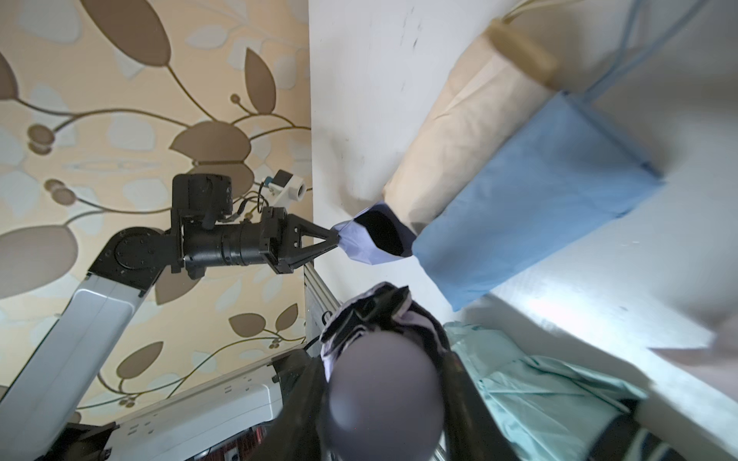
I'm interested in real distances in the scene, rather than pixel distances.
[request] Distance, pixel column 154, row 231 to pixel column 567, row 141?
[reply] My estimate is 45.0 cm.
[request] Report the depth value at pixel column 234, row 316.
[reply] Looks like 68.0 cm.
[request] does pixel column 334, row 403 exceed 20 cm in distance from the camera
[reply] no
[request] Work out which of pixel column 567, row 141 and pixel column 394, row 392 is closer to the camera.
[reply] Pixel column 394, row 392, I think.
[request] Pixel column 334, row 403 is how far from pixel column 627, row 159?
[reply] 16.2 cm
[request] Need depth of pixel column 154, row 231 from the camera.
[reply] About 34.4 cm.
